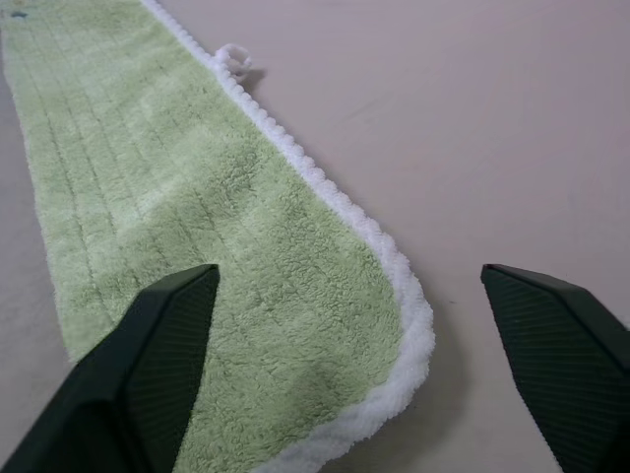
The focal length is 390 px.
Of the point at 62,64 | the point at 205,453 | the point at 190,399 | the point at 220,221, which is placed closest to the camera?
the point at 190,399

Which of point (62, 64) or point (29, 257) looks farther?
point (62, 64)

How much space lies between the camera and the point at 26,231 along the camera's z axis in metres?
0.18

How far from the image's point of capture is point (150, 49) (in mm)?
247

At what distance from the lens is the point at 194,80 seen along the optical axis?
21.9 cm

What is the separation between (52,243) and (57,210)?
0.064 ft

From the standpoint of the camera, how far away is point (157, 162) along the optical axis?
0.19 m

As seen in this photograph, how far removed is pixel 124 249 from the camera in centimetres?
15.9

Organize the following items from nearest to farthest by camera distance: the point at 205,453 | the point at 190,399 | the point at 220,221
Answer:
the point at 190,399 < the point at 205,453 < the point at 220,221

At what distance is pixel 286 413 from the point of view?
0.376 ft

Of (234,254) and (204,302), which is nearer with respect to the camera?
(204,302)

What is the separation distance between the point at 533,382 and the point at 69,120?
0.25m

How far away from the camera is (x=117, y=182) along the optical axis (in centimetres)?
18.6

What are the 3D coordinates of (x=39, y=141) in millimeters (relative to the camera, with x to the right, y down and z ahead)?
(-149, -52, 211)

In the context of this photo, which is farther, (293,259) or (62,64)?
(62,64)

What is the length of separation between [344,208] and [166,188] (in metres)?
0.08

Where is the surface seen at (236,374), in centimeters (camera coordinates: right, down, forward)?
(-2.3, 4.4, 12.1)

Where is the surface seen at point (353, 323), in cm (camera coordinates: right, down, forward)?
(1.5, 3.0, 13.1)

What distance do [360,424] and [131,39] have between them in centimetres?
27.3

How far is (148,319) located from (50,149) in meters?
0.19

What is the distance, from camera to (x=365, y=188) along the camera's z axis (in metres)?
0.17

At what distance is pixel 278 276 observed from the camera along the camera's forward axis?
0.14 m

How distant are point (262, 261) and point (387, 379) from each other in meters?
0.06
